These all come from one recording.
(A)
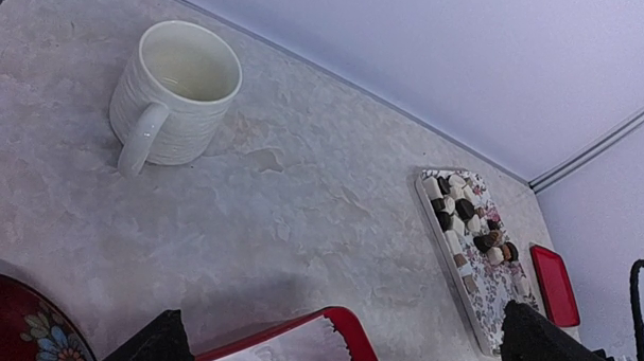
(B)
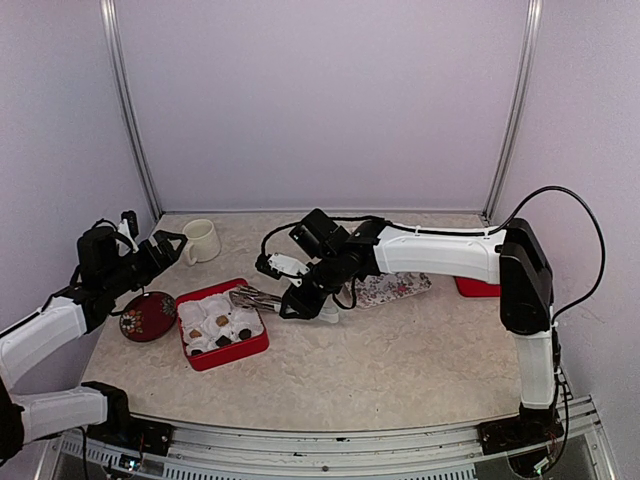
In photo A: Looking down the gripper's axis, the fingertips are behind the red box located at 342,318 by 126 millimeters.
